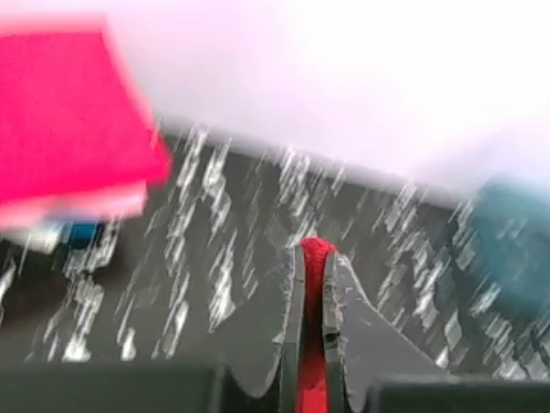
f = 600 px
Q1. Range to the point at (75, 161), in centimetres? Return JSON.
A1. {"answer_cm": 63.6}

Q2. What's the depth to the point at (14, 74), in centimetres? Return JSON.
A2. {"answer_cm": 64.6}

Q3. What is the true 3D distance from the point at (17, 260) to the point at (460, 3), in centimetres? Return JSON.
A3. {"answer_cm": 64.7}

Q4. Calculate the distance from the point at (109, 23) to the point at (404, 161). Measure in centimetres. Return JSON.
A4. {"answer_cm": 52.2}

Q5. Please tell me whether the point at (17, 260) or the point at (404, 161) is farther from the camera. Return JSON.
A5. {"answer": "point at (404, 161)"}

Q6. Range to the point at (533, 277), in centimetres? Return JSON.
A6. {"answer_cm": 101.8}

